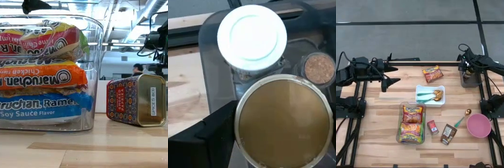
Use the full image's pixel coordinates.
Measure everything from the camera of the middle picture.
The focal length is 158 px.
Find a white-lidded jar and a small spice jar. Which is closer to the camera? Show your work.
White-lidded jar: at (252, 37), depth ≈ 10.1 cm
Small spice jar: at (319, 68), depth ≈ 15.4 cm
Depths: 10.1 < 15.4
Closer to the camera: white-lidded jar
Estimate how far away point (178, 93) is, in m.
0.21
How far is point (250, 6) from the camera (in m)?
0.10
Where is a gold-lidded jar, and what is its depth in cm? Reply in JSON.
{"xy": [282, 119], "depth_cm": 9.4}
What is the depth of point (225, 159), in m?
0.08
